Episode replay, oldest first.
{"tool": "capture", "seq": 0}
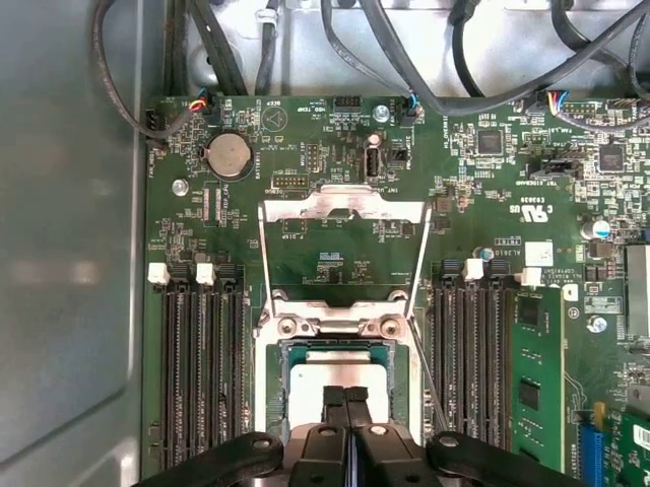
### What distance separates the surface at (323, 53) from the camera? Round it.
21 cm

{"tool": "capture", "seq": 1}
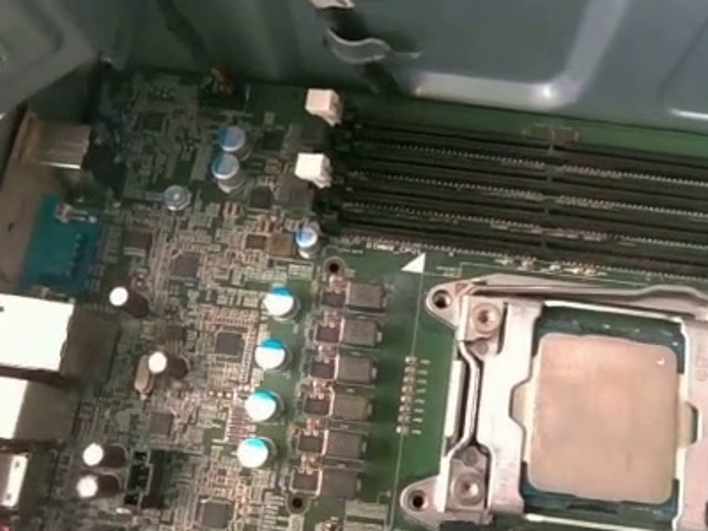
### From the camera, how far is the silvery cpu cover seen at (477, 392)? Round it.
19 cm

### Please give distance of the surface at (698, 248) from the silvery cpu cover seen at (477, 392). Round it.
8 cm

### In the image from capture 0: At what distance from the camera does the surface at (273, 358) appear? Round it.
18 cm

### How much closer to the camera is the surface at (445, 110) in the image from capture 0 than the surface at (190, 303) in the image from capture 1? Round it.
3 cm

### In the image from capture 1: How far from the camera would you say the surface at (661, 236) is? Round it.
20 cm

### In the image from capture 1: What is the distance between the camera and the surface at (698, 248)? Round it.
20 cm

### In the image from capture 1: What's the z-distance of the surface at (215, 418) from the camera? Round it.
20 cm

